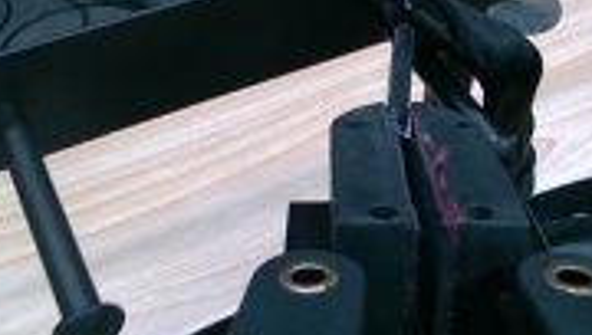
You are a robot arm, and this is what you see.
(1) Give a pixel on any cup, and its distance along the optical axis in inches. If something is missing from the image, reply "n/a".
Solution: n/a
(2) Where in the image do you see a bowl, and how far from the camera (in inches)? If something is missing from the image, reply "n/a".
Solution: n/a
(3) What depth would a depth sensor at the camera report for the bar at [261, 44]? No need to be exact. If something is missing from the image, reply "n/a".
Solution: 5 inches
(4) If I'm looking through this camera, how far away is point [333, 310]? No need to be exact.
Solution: 3 inches
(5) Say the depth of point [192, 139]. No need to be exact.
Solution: 14 inches
